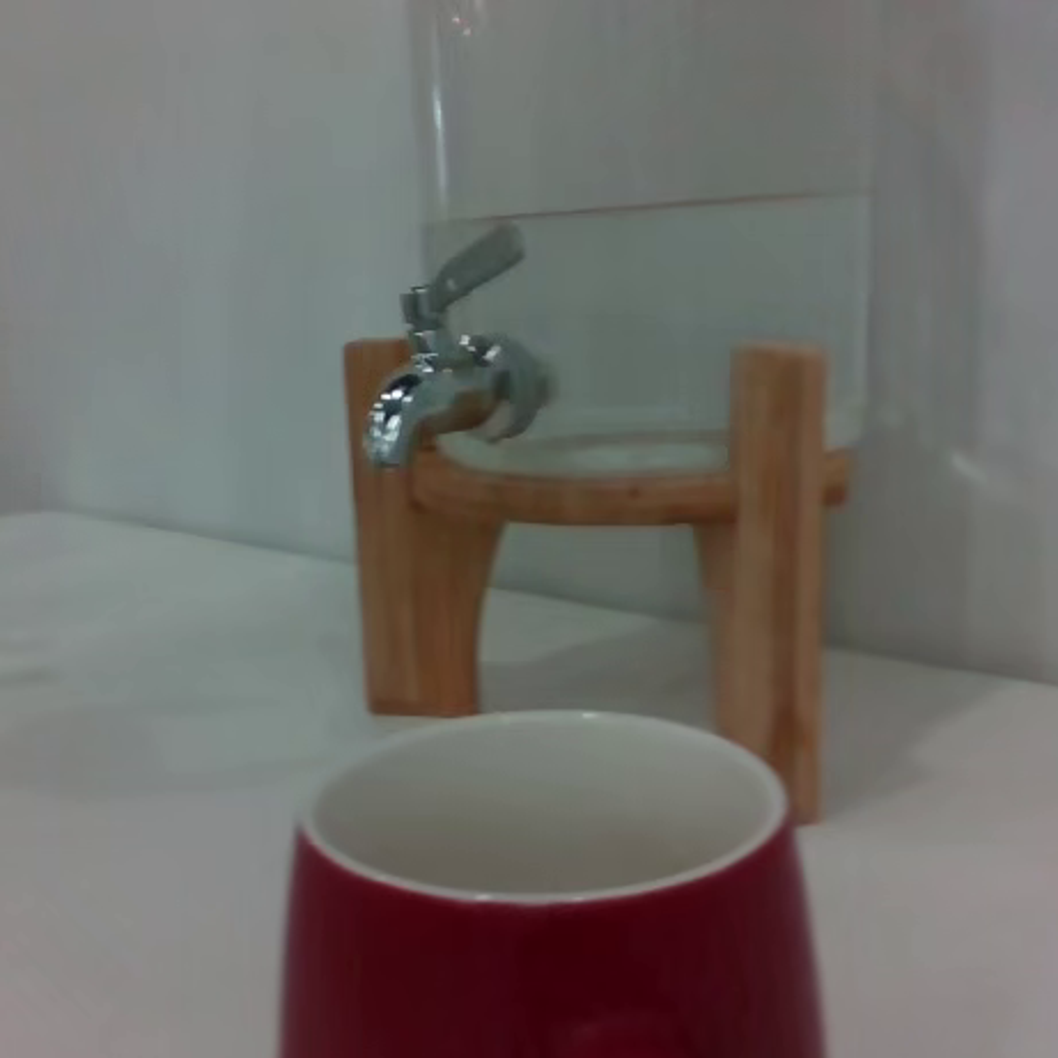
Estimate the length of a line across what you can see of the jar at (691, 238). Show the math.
Real span ≈ 13.9 cm
Endpoints: (425, 238), (868, 238)
Apparent span = 868 - 425 = 443 px
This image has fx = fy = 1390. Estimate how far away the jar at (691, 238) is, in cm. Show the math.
Distance from the camera = focal length * real span / apparent span = 1390 * 13.9 / 443 = 43.6 cm
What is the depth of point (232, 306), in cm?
82.2
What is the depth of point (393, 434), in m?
0.41
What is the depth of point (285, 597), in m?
0.73
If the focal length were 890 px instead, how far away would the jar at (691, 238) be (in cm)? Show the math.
Distance from the camera = focal length * real span / apparent span = 890 * 13.9 / 443 = 27.9 cm
